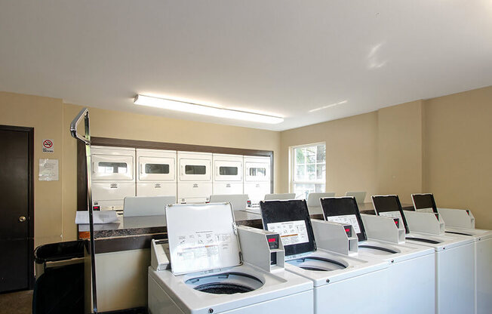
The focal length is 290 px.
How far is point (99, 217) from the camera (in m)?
2.07
